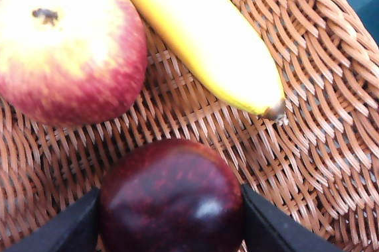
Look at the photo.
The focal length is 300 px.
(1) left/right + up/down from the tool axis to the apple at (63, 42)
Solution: Left 4.2 cm and up 5.9 cm
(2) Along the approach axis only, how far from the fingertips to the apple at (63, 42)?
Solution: 1.3 cm
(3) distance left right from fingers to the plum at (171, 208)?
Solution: Left 0.1 cm
